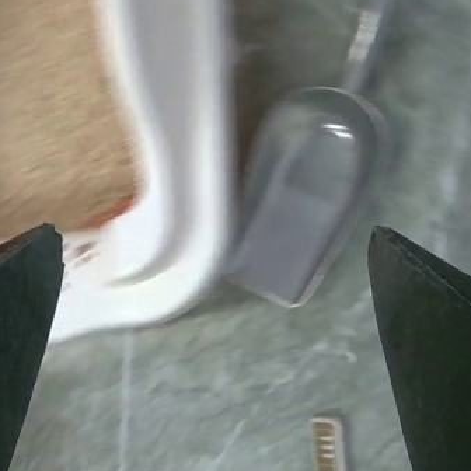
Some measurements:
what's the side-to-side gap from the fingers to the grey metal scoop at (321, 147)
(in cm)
6.6 cm right
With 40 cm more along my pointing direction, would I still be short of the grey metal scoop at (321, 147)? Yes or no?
no
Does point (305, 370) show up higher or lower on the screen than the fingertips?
lower
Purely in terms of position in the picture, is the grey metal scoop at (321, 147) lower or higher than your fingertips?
higher
